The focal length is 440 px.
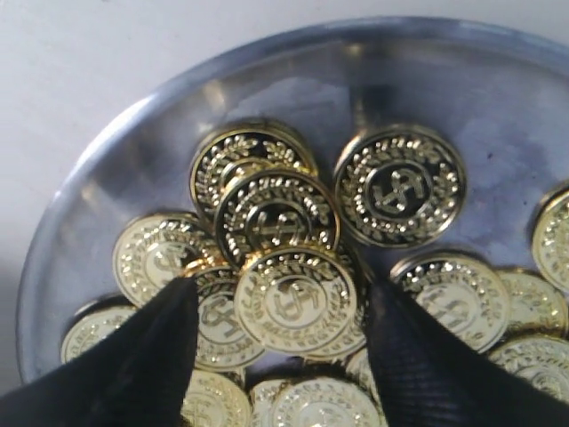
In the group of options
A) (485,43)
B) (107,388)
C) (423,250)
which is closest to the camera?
(107,388)

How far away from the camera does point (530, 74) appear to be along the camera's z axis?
0.336ft

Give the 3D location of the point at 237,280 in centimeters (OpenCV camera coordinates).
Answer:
(-1.3, 2.4, 12.3)

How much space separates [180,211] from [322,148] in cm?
4.3

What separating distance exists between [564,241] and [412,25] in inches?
2.68

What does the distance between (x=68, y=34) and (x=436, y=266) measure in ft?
0.38

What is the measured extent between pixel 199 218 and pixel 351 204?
0.138ft

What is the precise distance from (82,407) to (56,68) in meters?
0.09

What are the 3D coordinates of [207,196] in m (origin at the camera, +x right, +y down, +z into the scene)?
(-0.020, 0.001, 0.119)

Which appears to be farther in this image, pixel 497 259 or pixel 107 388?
pixel 497 259

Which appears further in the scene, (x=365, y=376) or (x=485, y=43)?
(x=365, y=376)

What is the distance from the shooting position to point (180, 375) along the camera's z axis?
4.07 inches

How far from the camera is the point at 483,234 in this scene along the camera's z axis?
11.9 cm

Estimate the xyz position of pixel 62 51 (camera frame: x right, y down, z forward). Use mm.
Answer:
(-57, -37, 115)

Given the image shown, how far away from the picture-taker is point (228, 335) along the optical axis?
0.428ft

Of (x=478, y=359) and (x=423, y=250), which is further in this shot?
(x=423, y=250)

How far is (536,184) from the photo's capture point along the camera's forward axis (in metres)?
0.11

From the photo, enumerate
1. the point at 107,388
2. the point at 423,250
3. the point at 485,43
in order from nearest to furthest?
the point at 107,388, the point at 485,43, the point at 423,250

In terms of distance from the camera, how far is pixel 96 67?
115 mm

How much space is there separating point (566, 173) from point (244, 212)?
3.24 inches

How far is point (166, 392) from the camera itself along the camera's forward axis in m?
0.09

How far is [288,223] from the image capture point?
0.12 meters

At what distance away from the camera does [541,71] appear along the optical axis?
0.10m
